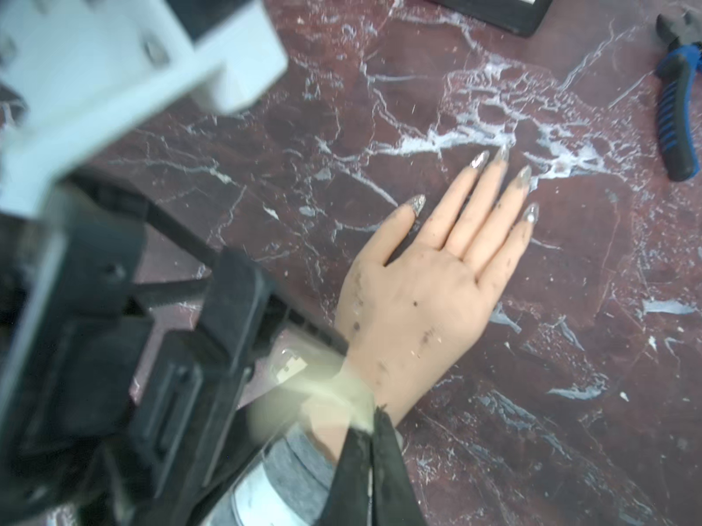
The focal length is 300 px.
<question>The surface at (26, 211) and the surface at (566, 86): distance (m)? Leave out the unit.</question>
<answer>0.338</answer>
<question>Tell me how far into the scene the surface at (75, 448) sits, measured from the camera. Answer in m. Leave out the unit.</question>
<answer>0.070</answer>
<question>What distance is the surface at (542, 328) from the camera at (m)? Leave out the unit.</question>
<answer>0.194</answer>
